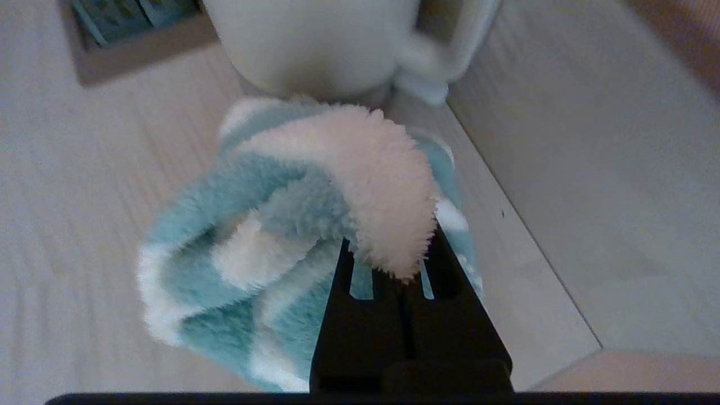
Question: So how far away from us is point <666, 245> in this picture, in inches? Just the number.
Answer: 6.4

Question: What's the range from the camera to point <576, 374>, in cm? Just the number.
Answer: 23.5

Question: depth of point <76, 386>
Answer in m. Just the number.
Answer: 0.234

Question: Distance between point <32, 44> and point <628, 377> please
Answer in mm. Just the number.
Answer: 555

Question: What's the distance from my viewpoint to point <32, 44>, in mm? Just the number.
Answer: 333

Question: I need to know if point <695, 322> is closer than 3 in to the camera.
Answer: no

